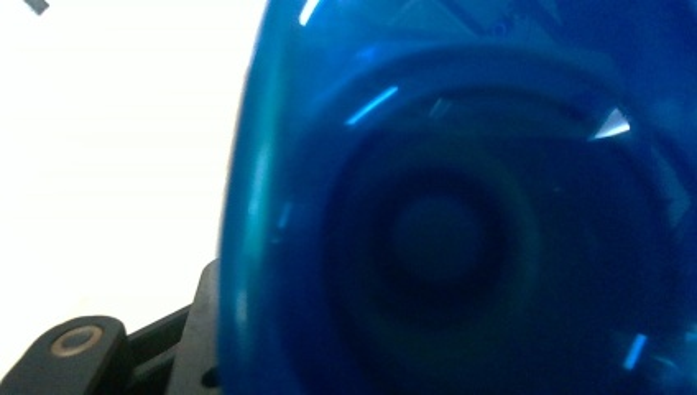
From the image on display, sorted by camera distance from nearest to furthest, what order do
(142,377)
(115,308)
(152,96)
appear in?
(142,377) → (115,308) → (152,96)

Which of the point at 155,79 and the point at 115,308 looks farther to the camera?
the point at 155,79

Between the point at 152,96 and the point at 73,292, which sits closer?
the point at 73,292

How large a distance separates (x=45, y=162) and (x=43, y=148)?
1.1 centimetres

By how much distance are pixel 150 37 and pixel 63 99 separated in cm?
7.9

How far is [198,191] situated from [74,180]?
93 millimetres

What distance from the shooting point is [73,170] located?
0.249 m

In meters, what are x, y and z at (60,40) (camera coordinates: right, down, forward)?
(-0.224, -0.122, 0.275)

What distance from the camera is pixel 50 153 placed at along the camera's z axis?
254 millimetres

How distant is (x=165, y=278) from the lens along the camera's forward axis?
0.739ft

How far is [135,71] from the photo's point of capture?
0.857ft

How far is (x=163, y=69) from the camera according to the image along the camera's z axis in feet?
0.849

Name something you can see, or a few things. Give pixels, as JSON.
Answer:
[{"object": "blue translucent bottle", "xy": [461, 216]}]

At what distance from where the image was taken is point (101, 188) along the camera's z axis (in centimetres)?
24.4

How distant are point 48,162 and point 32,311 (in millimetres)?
102

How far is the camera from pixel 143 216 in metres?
0.236

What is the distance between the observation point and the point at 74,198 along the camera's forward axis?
244 mm

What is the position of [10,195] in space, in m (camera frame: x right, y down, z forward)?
(-0.239, -0.002, 0.250)
